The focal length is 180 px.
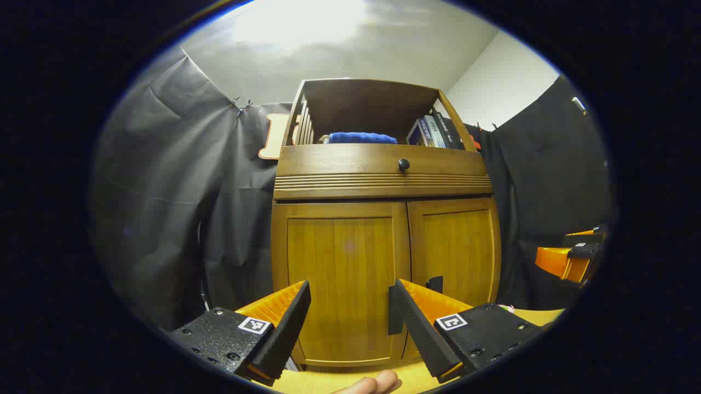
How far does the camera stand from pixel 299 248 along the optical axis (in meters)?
0.303

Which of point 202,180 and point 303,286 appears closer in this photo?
point 303,286

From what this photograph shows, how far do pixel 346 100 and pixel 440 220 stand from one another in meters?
0.622

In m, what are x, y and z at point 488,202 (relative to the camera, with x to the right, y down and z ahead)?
(0.359, 0.008, 0.350)

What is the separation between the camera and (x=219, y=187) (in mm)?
573

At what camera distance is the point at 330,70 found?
143.9cm

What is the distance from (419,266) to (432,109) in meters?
0.711

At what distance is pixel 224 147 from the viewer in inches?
24.35

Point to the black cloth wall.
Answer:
[181,208]

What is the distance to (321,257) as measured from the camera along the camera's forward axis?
302 millimetres

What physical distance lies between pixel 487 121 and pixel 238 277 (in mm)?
2104

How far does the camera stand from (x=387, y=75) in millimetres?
1532

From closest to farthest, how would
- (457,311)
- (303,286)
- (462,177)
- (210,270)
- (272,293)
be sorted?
(457,311) < (303,286) < (462,177) < (210,270) < (272,293)

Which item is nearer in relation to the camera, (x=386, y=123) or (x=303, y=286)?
(x=303, y=286)

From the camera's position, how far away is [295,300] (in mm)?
106

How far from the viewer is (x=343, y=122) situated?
74.1 centimetres

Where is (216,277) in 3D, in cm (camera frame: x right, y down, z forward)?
(-51.0, 33.5, 46.0)

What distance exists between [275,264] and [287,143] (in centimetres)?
31.8
